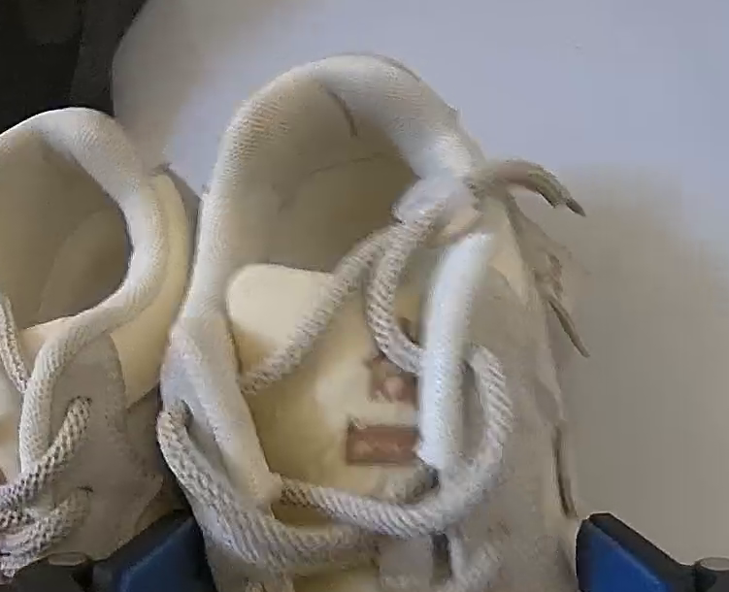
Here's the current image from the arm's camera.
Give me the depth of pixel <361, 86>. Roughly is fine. Maybe 0.13 m.
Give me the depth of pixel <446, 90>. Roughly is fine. Maybe 0.28 m.
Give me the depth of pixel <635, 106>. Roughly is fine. Maybe 0.26 m.
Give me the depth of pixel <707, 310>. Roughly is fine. Maybe 0.22 m.
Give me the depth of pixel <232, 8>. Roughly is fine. Maybe 0.34 m.
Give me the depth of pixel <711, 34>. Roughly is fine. Maybe 0.28 m.
